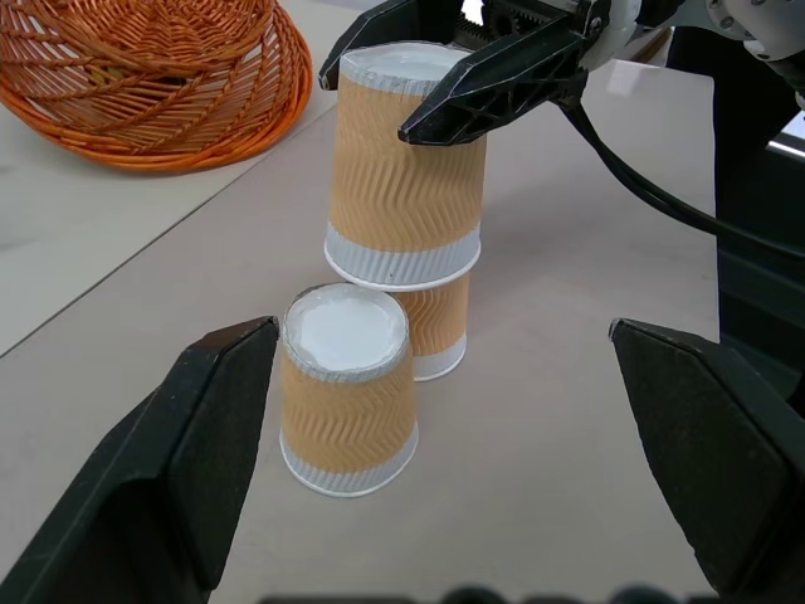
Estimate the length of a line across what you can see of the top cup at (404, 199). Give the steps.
Actual size ~ 10.0 cm
Endpoints: (400, 290), (413, 42)
Size in pixels = sqrt((413 - 400)**2 + (290 - 42)**2) = 248 px
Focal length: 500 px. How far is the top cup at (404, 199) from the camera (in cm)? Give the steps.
Depth = focal length * actual size / size in pixels = 500 * 10.0 / 248 = 20.2 cm
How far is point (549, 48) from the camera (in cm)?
17.1
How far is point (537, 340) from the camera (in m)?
0.302
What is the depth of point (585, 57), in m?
0.188
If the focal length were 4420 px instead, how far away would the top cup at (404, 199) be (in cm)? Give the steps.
Depth = focal length * actual size / size in pixels = 4420 * 10.0 / 248 = 178.2 cm
